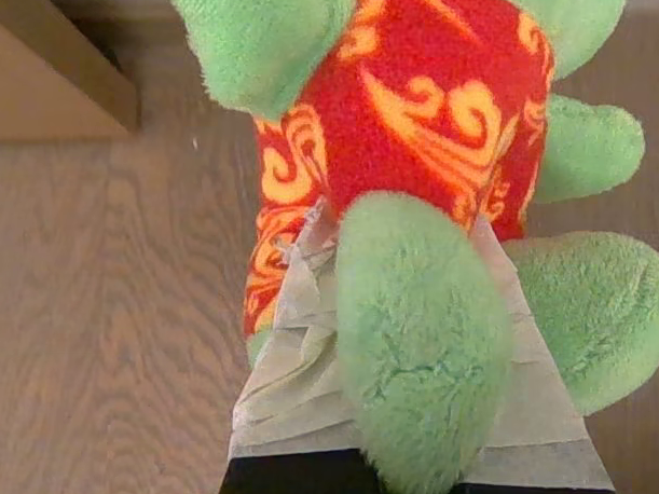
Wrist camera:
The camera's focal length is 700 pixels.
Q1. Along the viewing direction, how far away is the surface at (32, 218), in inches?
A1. 26.0 inches

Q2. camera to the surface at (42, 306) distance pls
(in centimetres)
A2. 65.1 centimetres

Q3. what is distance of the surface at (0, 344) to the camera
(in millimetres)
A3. 649 millimetres

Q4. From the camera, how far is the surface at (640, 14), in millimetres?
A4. 662 millimetres

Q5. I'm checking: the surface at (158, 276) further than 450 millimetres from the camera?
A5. yes

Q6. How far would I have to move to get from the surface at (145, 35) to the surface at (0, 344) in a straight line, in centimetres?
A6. 32.1 centimetres

